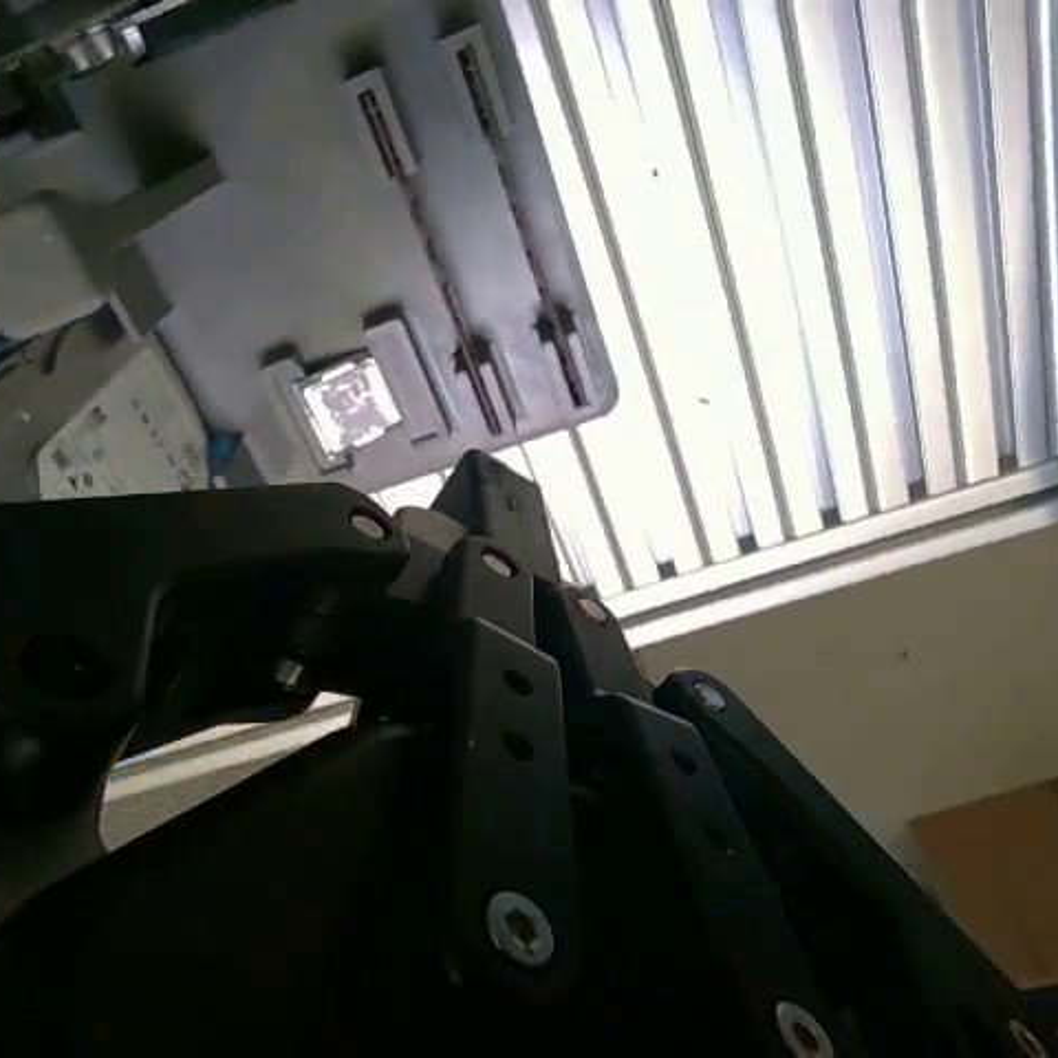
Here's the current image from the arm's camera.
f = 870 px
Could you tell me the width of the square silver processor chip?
3.5 centimetres, roughly.
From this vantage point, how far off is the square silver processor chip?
Roughly 36.3 centimetres from the viewpoint.
